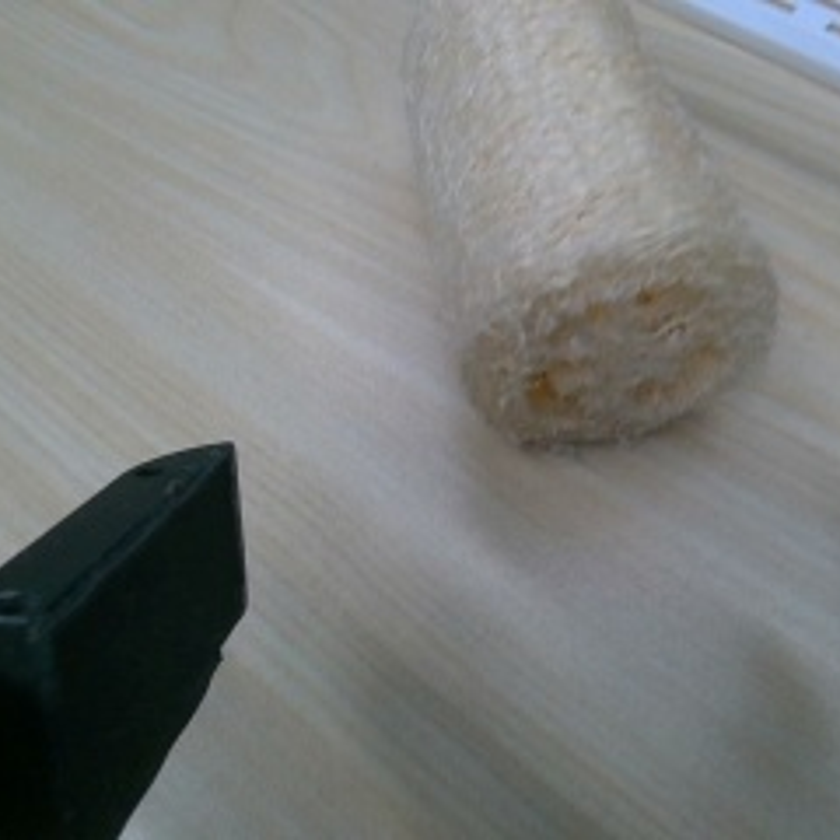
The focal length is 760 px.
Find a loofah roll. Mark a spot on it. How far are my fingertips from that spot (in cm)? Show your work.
Where the fingertips would meet: at (563, 464), depth ~ 11.2 cm
Loofah roll: at (600, 253), depth ~ 9.4 cm
Forward = object depth - fingertip depth = 9.4 - 11.2 = -1.8 cm
Right of the fingertips ~ 0.3 cm
Down from the fingertips ~ -2.7 cm
Straight-line distance = sqrt(forward**2 + right**2 + down**2) = sqrt((-1.8)**2 + 0.3**2 + (-2.7)**2) = 3.3 cm
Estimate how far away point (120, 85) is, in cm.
18.3
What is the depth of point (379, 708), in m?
0.113
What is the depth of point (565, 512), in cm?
12.8
